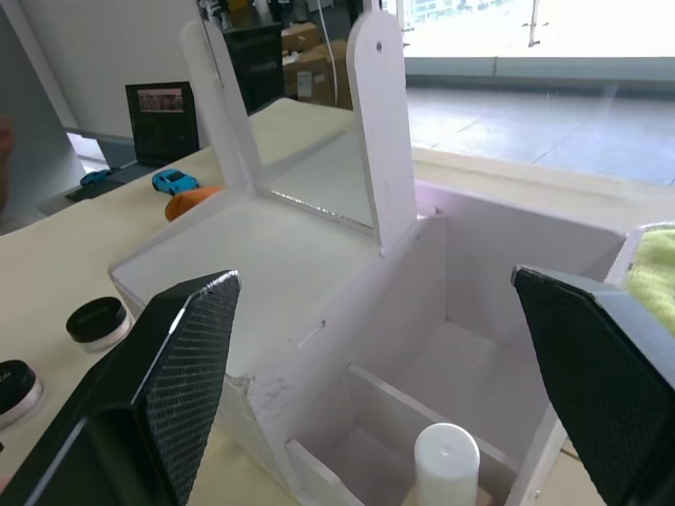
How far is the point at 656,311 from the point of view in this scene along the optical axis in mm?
310

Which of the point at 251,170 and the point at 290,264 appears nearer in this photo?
the point at 290,264

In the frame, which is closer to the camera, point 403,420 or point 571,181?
point 403,420

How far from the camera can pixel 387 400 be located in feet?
0.764

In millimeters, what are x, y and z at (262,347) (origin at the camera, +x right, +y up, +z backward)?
(-38, -49, -207)

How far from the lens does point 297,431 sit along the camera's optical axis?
0.764 ft

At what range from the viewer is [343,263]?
0.254 metres

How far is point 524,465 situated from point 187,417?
16.0cm

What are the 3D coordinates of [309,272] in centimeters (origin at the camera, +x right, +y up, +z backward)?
(-1.7, -1.4, -25.3)

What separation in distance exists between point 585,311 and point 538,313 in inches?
0.74

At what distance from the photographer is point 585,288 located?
7.6 cm

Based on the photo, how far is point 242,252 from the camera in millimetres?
285

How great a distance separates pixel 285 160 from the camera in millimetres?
349

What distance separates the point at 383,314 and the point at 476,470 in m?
0.118

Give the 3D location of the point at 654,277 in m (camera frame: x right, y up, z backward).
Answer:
(0.264, -0.024, -0.341)

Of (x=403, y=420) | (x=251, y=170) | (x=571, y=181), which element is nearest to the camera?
(x=403, y=420)

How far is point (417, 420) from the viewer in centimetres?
22.3

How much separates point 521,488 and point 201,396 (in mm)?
155

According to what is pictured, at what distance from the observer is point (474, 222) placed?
27.1 centimetres

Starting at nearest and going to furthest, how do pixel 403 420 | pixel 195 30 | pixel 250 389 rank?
pixel 250 389, pixel 403 420, pixel 195 30

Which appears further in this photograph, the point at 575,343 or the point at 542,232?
the point at 542,232

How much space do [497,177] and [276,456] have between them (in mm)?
455

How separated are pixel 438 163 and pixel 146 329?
582 millimetres
